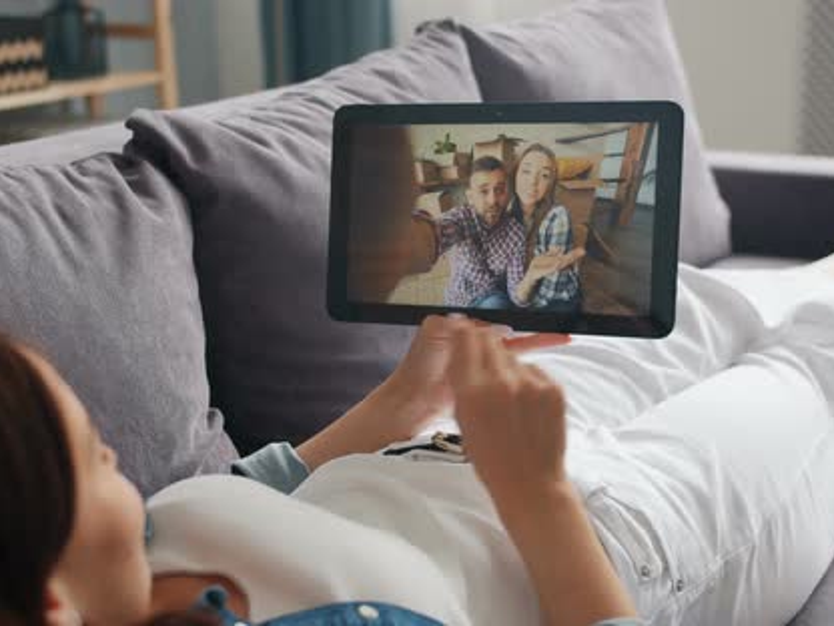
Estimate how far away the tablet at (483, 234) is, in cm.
102.1
